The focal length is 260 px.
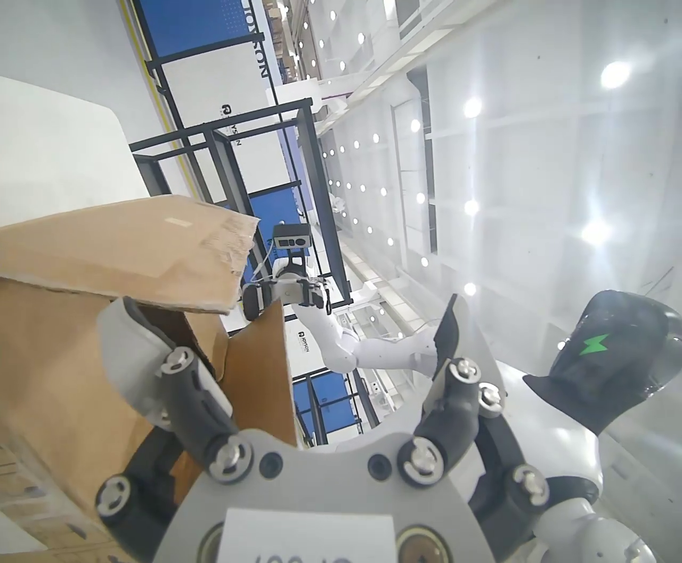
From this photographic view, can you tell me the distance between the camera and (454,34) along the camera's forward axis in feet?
12.054

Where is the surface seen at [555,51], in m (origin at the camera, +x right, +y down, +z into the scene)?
(2.864, -2.923, 2.787)

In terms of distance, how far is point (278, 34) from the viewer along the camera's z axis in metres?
4.904

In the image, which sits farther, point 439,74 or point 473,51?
point 439,74

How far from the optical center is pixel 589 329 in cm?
45.1

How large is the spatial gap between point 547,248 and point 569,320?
1.146m

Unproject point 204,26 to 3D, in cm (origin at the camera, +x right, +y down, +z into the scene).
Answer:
(-108.5, -232.1, 210.2)

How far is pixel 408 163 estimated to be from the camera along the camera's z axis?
17.255 feet

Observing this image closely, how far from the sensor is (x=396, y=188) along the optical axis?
569.0 centimetres

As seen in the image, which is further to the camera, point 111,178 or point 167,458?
point 111,178

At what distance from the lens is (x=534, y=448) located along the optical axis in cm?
36.0

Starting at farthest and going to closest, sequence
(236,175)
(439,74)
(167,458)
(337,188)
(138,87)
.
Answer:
(337,188) > (439,74) > (138,87) > (236,175) > (167,458)

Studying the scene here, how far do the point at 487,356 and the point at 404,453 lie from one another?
5.2 centimetres

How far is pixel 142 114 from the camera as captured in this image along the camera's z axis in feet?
6.271

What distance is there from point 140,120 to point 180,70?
0.784 metres

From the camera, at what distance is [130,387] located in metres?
0.074

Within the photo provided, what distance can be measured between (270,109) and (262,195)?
6.892 ft

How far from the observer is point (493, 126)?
12.277 feet

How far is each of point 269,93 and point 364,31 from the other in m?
3.785

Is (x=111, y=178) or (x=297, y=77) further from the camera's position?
(x=297, y=77)

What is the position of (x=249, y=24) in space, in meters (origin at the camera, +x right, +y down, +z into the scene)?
(-0.702, -2.387, 2.170)

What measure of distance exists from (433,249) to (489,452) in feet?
19.802

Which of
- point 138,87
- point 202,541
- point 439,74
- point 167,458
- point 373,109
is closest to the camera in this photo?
point 202,541
